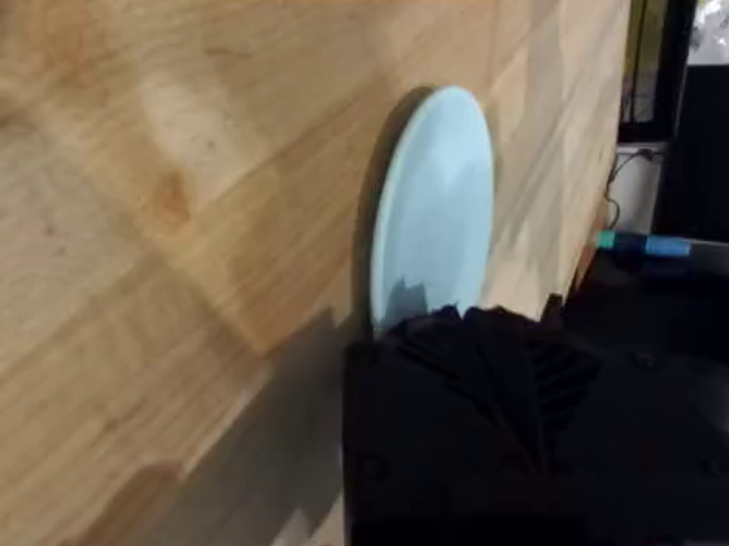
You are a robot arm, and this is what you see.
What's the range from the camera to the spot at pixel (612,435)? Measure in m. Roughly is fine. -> About 0.14 m.
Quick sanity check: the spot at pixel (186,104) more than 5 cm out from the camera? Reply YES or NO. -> YES
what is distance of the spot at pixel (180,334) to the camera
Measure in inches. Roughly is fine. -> It's about 4 in away.
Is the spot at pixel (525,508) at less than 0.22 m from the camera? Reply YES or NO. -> YES
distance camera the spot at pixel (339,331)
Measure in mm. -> Its depth is about 172 mm.
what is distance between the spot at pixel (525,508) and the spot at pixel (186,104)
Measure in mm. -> approx 98 mm
